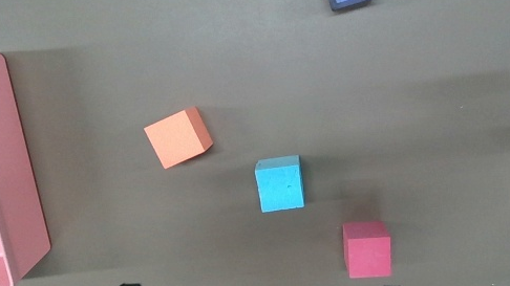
Question: Given the location of the orange block seen at (179, 137), what camera-frame translation (left/right, up/down, forward/back) would bring the blue block seen at (278, 174) to it? I need it in centimeters.
Answer: 12.7 centimeters left, 4.8 centimeters up, 0.3 centimeters back

Question: From this view, does the blue block seen at (278, 174) appear wider than 3 centimeters?
Answer: yes

Question: Is the orange block seen at (179, 137) more than 20 centimeters wide from edge to edge?
Answer: no

